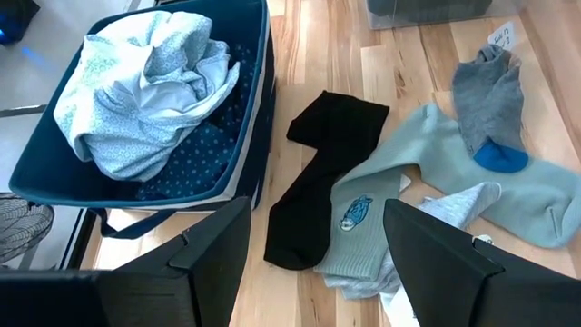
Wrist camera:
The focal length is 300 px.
Prompt: Approach-axis distance from fingertips to the soft grey-green cloth near [536, 210], please. Use centimetres. Round it.
Response: 17 cm

Prompt: What direction, left or right, puts the gripper in line with the soft grey-green cloth near [536, 210]?
Response: right

Prompt: Tell the distance of the fingers tips to the grey sock near [457, 209]. Use centimetres. Round it.
Response: 25 cm

